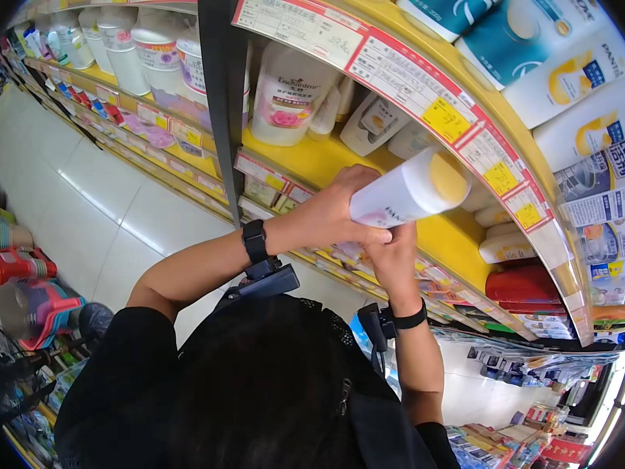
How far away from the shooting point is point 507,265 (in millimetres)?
454

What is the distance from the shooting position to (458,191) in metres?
0.169

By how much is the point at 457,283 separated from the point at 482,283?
0.091m

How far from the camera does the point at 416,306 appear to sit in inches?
11.47

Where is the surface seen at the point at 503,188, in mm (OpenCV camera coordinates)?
(153, -36, 144)

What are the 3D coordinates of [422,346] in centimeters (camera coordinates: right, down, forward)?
(16.1, 16.4, 29.7)

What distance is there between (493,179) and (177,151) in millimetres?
640

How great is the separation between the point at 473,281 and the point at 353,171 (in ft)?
1.270

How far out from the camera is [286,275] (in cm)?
26.7

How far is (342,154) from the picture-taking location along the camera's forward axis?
0.378 m

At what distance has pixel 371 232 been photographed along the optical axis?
0.265 metres

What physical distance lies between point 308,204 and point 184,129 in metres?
0.251

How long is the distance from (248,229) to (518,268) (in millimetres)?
601

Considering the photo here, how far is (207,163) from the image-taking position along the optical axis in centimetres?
53.7

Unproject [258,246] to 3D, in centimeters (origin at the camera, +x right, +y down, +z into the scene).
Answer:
(-6.1, 1.4, 26.7)

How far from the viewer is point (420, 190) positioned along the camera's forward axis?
172 mm

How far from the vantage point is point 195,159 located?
21.01 inches
